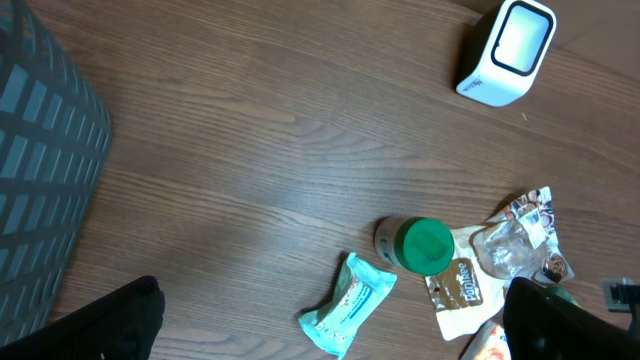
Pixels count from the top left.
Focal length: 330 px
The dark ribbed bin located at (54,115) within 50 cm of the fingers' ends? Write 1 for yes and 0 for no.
1
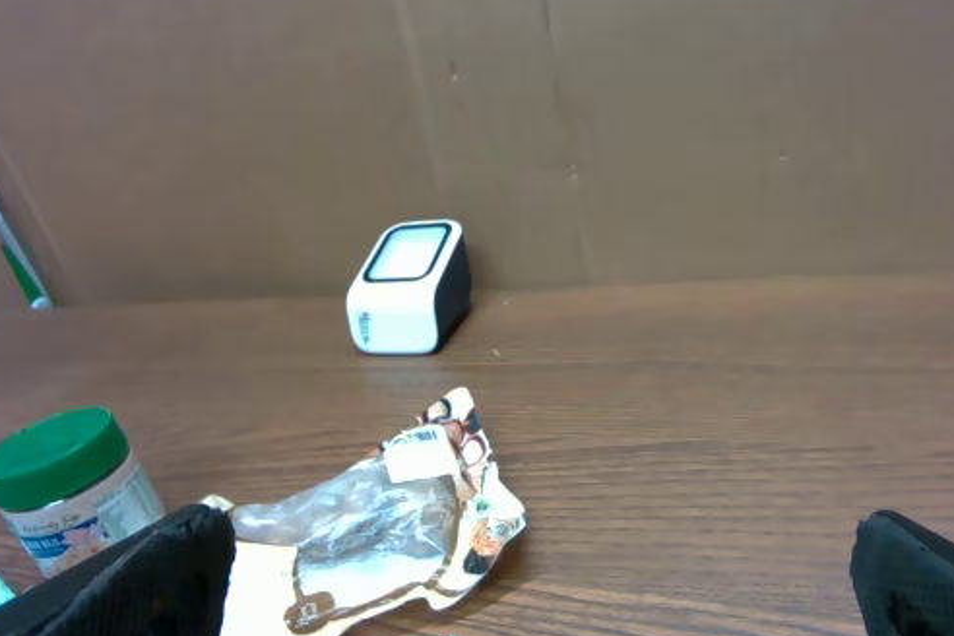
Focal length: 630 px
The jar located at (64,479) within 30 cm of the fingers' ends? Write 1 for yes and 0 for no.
0
